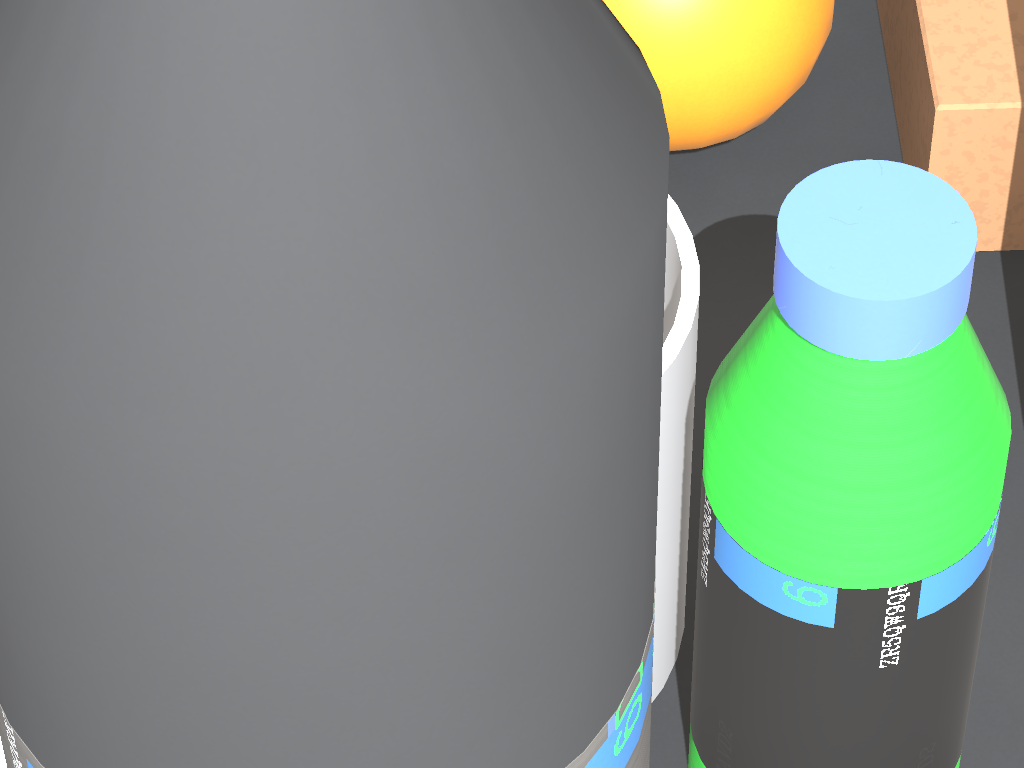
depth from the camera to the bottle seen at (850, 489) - 493 millimeters
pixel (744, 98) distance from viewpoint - 660 millimeters
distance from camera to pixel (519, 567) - 359 millimeters
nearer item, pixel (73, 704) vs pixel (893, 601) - pixel (73, 704)
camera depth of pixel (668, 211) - 553 millimeters
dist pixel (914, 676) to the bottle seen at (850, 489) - 49 millimeters
